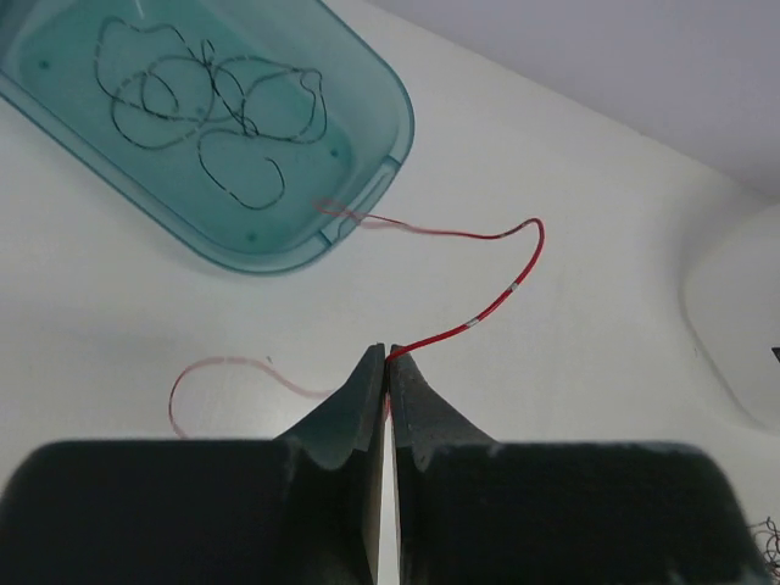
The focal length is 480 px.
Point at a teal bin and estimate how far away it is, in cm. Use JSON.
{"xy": [367, 146], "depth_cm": 48.7}
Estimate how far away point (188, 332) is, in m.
0.426
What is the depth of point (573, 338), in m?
0.540
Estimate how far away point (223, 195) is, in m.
0.457
